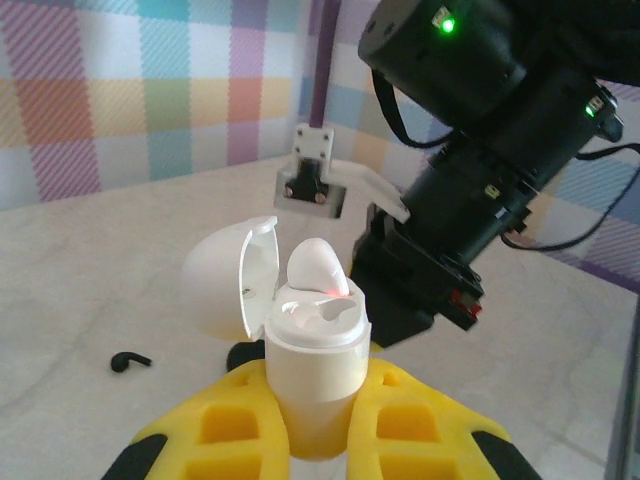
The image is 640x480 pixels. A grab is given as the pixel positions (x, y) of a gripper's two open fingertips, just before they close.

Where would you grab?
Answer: [[127, 349], [133, 378]]

